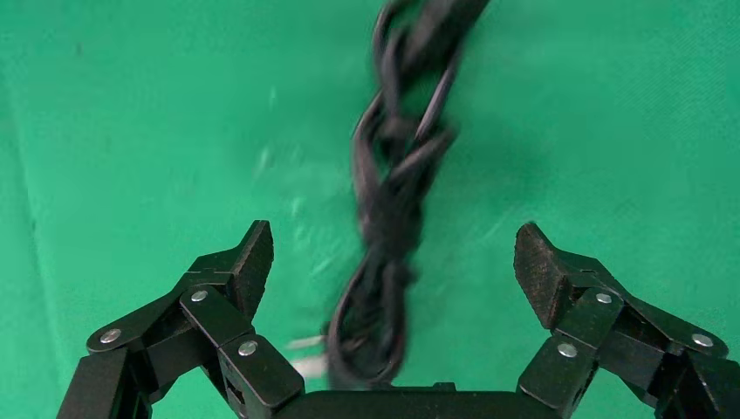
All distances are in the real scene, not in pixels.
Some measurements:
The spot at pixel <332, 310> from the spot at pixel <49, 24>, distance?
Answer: around 21.8 centimeters
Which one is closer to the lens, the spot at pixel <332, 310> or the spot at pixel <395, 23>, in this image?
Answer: the spot at pixel <395, 23>
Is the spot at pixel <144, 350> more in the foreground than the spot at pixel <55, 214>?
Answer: yes
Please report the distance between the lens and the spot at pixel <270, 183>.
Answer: around 20.6 centimeters
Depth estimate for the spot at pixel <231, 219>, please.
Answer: around 21.3 centimeters
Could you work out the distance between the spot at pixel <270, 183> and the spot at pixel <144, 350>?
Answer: around 12.3 centimeters
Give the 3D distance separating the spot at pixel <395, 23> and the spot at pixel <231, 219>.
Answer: around 13.4 centimeters
